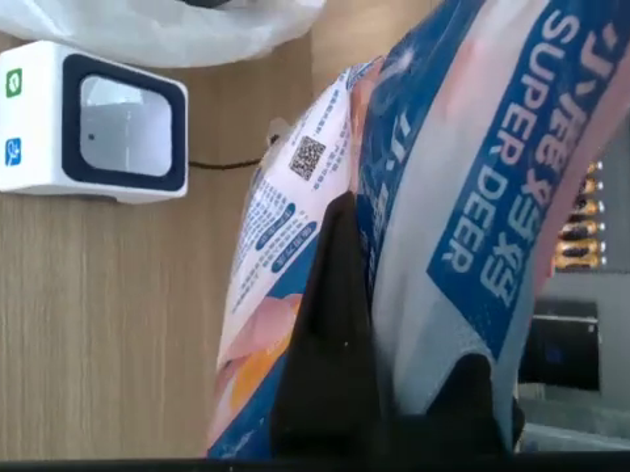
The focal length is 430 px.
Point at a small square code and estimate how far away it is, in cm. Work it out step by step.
Pixel: (310, 148)
Endpoints: (298, 174), (315, 140)
Size in the image = √((315 - 298)² + (174 - 140)²) = 38 px
True size ≈ 1.1 cm
Depth = focal length · true size / size in the image = 430 · 1.1 / 38 = 12.4 cm
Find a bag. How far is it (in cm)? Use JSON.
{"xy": [152, 33], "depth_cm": 30.9}
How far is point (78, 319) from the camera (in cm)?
33.8
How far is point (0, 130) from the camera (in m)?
0.28
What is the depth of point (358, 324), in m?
0.07
